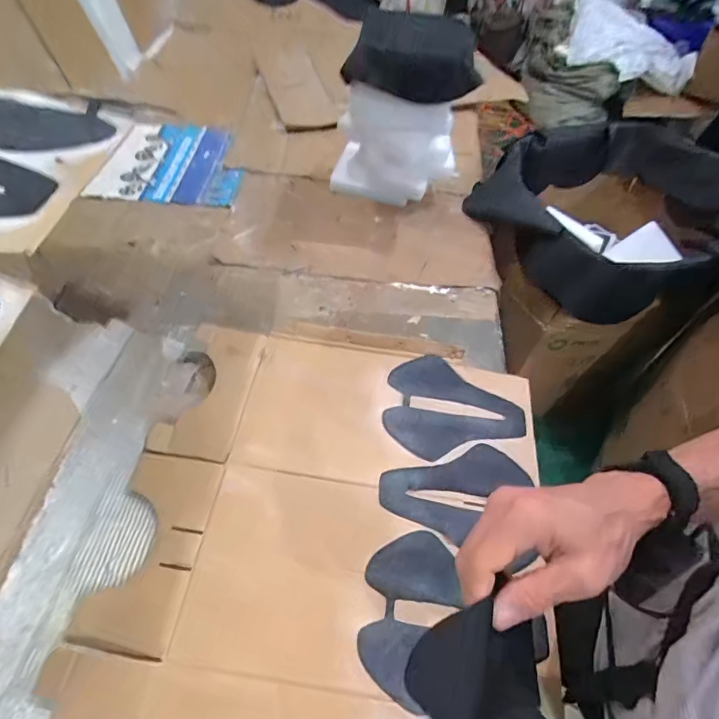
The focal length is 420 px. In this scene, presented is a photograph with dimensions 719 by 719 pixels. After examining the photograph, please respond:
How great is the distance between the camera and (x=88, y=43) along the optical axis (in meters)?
1.207

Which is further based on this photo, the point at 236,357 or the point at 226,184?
the point at 226,184

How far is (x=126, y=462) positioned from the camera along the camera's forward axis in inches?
24.11

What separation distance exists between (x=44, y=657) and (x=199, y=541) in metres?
0.198

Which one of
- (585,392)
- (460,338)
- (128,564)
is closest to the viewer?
(128,564)

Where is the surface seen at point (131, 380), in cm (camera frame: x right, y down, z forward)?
(-39.3, 3.6, 71.7)

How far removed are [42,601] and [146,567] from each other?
12.4 cm

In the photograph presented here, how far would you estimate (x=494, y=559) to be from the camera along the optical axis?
0.861 feet

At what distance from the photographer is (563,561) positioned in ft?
0.850

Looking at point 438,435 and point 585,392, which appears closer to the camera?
point 438,435

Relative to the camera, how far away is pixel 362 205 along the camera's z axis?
3.645ft

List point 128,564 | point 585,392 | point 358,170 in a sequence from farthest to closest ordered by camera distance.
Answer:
1. point 585,392
2. point 358,170
3. point 128,564

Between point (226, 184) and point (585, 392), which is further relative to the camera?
point (585, 392)

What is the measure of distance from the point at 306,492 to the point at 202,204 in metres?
0.839

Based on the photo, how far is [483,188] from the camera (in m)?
1.209

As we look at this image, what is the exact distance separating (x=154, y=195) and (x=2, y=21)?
553 millimetres

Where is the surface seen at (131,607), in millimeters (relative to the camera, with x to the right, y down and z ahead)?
(-284, 308, 519)

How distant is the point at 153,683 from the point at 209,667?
64 mm

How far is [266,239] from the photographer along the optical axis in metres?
0.999

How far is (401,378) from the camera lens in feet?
2.416

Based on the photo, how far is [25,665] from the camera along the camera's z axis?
48.2 centimetres

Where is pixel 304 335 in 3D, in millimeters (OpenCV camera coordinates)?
(-102, -44, 771)

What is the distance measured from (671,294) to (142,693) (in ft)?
4.154
